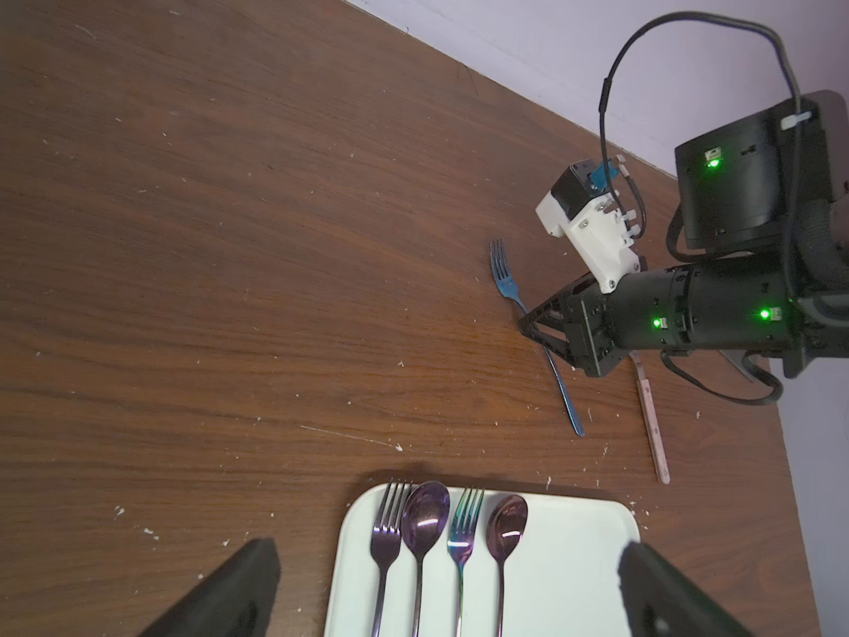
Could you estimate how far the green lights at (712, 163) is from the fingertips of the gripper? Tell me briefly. The distance from the fingertips to the green lights at (712, 163) is 24.5 centimeters.
